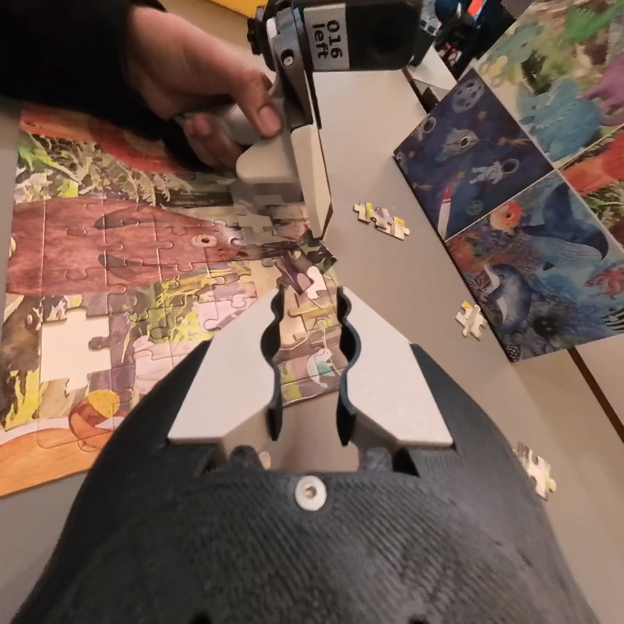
| pixel (37, 187) to the half-built colourful puzzle at (135, 263) straight line | 84 mm |
| distance camera to the half-built colourful puzzle at (135, 263) | 181 mm |
| camera proximity pixel (439, 418) vs pixel (37, 187) | Pixel (439, 418) |
| 3D distance between pixel (392, 30) and pixel (542, 39) | 176 mm |
| pixel (392, 30) depth from viewpoint | 184 mm |
